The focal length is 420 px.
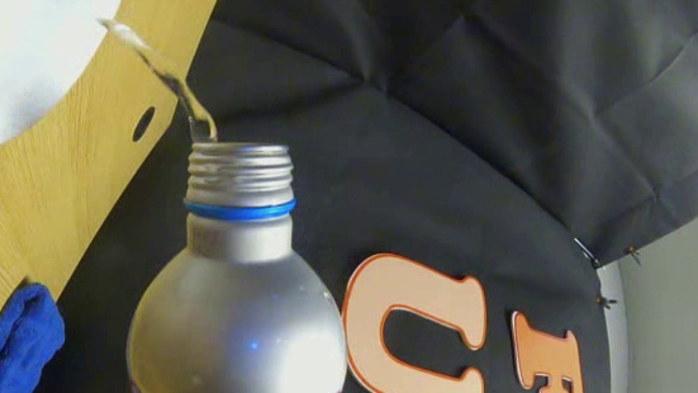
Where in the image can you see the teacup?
[18,20]

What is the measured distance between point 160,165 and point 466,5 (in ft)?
2.307

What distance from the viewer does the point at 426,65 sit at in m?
0.844

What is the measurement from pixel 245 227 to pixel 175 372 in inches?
1.57

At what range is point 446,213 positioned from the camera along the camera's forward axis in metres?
0.852

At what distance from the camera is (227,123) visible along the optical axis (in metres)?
0.727

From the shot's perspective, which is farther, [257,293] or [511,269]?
[511,269]

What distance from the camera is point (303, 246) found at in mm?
622

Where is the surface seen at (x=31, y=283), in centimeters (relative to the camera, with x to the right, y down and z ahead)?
(-32.8, 9.5, 32.2)

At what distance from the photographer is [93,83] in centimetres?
31.2

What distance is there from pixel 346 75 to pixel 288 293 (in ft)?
2.838

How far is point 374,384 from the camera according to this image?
526 millimetres

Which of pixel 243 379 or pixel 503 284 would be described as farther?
pixel 503 284

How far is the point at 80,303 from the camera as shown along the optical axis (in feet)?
1.369

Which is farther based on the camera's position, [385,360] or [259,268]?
[385,360]

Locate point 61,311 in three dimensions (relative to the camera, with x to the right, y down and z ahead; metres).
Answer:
(-0.356, 0.158, 0.400)

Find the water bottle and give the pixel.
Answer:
[237, 350]

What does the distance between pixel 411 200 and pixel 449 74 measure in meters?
0.333

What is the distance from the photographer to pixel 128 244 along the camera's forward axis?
50.0 centimetres
